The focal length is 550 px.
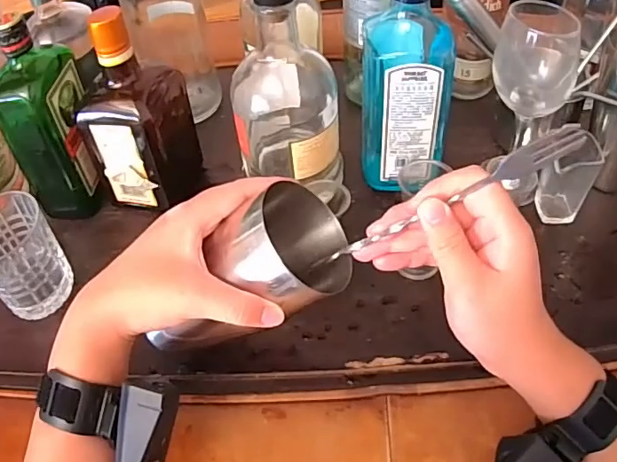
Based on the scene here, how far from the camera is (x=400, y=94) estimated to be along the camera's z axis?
1.472 feet

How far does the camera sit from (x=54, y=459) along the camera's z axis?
0.980 ft

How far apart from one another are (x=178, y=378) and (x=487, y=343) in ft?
0.81

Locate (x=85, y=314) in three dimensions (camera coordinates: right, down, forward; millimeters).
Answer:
(-138, 51, 315)

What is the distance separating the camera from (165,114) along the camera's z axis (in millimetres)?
494

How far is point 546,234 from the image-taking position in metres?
0.50

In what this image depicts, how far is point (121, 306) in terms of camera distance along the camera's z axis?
1.031 ft

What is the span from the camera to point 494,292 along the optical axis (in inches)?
11.35

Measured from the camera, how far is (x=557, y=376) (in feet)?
0.97

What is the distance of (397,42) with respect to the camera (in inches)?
17.25

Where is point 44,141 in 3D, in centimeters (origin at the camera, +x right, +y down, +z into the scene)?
(-24.3, -8.3, 45.9)

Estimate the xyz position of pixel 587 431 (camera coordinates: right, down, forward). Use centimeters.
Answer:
(17.1, 12.2, 28.7)

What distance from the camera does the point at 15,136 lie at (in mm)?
450
